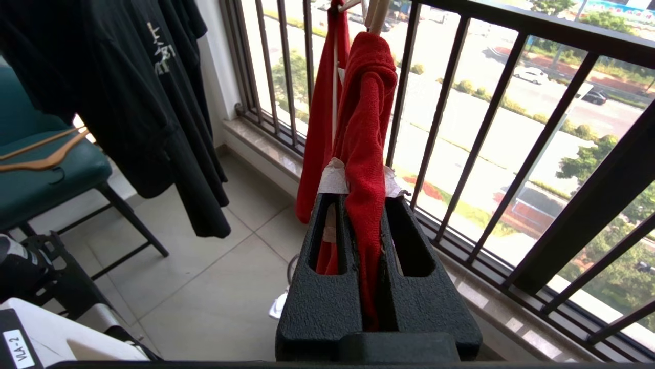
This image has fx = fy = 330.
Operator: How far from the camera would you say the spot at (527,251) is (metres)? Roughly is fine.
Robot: 1.02 metres
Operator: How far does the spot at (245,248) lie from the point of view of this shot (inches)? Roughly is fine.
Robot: 62 inches
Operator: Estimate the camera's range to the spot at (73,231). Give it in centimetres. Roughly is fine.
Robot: 172 centimetres
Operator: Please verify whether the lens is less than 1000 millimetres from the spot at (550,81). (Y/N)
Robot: Y
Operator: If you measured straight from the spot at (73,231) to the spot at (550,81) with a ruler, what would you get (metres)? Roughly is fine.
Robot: 2.14 metres
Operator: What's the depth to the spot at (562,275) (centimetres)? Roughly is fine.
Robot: 96 centimetres
